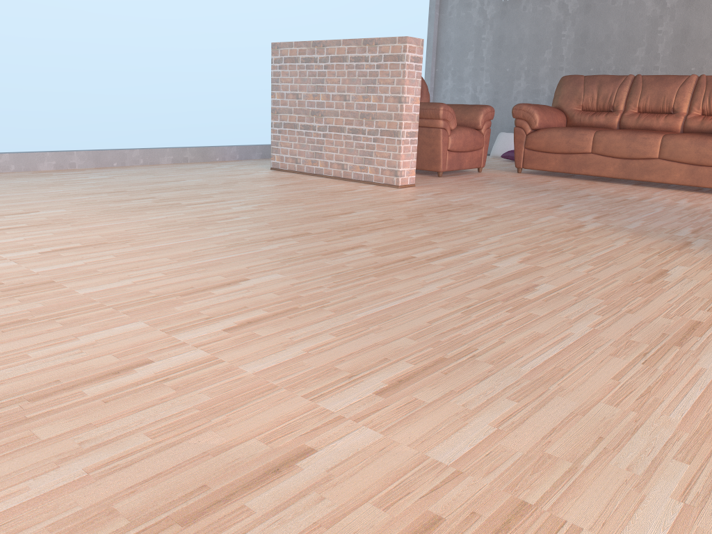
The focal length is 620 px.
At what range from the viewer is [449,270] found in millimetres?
2315

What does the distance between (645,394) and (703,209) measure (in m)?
3.28

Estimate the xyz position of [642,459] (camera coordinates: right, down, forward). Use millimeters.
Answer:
(511, 343, 1102)

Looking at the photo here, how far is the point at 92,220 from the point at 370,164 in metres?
2.27

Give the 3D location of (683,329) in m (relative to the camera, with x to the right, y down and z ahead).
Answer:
(0.94, 0.18, 1.78)

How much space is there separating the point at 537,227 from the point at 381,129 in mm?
1716

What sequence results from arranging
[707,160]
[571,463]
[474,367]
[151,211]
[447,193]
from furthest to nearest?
[707,160], [447,193], [151,211], [474,367], [571,463]

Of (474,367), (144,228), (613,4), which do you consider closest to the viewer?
(474,367)

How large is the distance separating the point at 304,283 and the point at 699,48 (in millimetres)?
6039

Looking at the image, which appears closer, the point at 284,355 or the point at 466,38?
the point at 284,355

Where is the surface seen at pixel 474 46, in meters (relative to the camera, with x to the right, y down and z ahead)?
(1.52, -2.82, 7.91)

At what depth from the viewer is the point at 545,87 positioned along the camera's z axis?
7.40 meters

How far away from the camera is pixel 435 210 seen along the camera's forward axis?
3.65 meters

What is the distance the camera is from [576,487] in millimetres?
1011

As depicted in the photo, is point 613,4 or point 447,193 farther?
point 613,4

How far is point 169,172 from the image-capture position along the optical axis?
4975 millimetres

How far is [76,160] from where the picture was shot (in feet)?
16.2

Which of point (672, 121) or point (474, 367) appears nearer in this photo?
point (474, 367)

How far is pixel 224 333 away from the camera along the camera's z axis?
1.61 m

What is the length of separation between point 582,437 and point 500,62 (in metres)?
7.29

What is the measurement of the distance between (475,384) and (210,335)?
2.25 feet

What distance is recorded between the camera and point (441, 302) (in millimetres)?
1942

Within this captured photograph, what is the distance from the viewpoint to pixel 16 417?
45.6 inches
